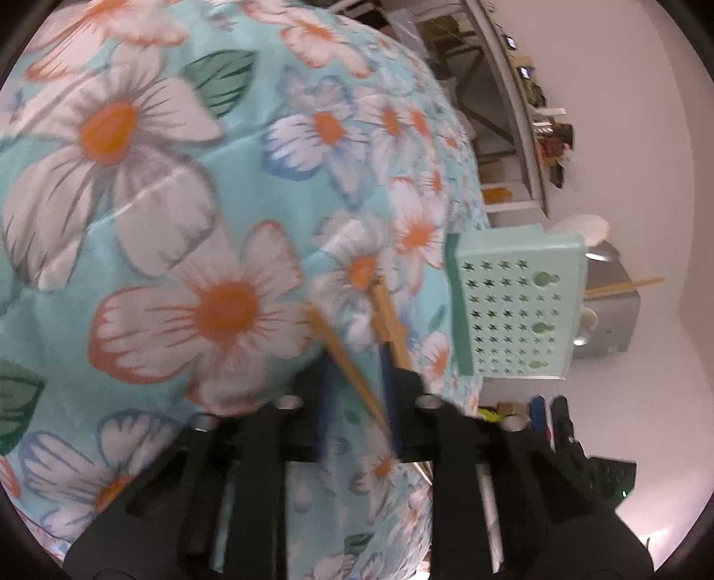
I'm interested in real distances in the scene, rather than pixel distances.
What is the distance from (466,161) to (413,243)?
254 mm

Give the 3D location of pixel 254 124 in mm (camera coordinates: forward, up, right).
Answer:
(74, 52, -34)

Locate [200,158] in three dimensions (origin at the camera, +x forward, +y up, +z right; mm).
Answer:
(60, 34, -43)

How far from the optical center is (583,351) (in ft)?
5.590

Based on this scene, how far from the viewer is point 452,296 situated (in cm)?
25.1

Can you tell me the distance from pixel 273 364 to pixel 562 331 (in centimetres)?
26.9

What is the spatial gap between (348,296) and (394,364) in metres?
0.034

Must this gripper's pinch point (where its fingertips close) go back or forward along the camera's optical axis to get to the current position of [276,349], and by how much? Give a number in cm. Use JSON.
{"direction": "back", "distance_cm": 4.7}

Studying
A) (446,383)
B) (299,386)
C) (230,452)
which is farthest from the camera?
(446,383)

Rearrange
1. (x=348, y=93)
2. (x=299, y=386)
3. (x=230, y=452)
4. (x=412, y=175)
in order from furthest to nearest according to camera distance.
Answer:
1. (x=412, y=175)
2. (x=348, y=93)
3. (x=299, y=386)
4. (x=230, y=452)

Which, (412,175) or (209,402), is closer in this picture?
(209,402)

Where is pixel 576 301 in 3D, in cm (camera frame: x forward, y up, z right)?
(19.3, -1.6, 20.0)

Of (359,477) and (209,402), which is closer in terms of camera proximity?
(209,402)

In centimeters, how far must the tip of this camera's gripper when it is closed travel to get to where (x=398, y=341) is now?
3.0

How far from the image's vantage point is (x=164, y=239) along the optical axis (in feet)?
0.175

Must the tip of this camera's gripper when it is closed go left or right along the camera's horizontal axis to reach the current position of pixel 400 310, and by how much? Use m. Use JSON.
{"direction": "right", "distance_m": 0.025}

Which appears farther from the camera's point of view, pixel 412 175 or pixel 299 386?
pixel 412 175

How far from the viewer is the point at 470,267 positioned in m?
0.232

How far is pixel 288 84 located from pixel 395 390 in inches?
4.70

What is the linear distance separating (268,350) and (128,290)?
4.7 centimetres

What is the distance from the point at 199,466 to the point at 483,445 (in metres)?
0.076

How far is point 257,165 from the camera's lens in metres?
0.076

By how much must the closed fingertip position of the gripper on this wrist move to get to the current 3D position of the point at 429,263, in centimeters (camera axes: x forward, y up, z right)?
(5.3, 4.8, 4.8)

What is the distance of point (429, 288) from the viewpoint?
0.189 m

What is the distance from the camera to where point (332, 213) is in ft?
0.348

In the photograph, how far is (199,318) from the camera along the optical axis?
62 mm

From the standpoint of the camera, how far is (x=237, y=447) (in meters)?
0.060
